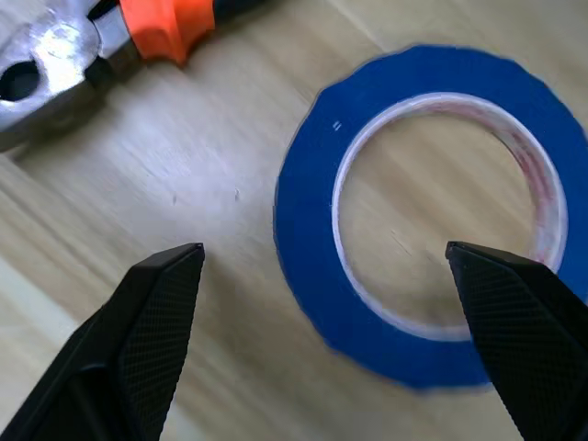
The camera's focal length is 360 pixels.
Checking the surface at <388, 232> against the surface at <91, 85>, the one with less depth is the surface at <91, 85>.
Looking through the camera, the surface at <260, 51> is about 0.119 meters away.
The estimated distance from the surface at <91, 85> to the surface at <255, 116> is 0.048 meters.
